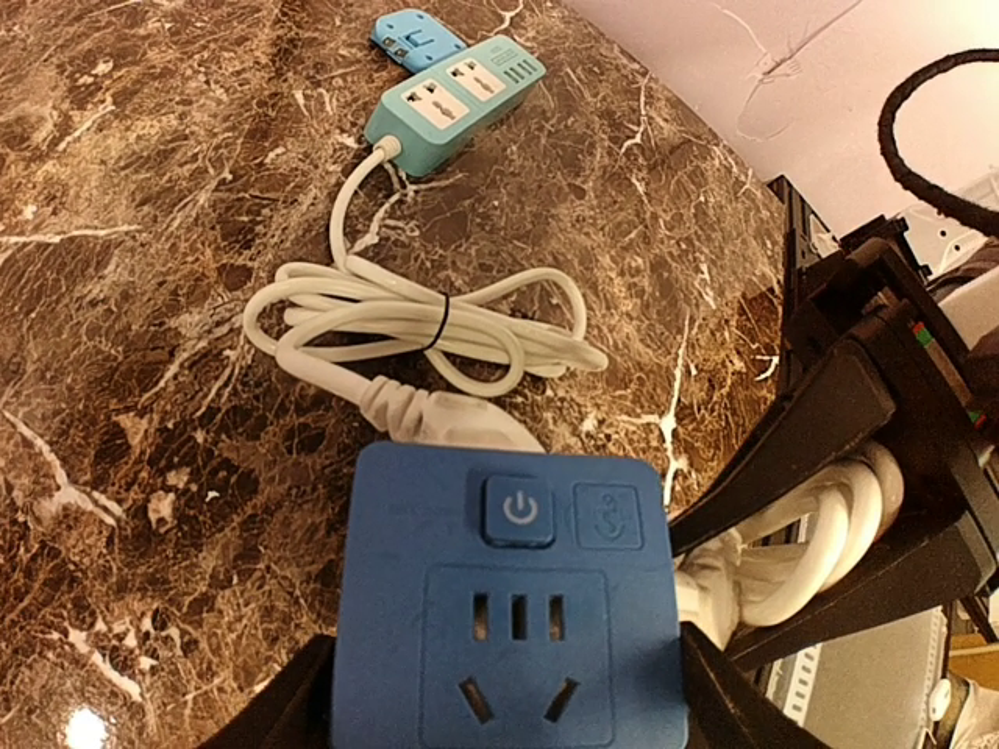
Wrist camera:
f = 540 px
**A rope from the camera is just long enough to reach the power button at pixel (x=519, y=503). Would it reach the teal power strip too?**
no

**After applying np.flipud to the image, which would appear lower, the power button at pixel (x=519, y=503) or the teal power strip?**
the teal power strip

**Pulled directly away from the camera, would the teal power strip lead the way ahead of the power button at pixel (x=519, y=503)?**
yes

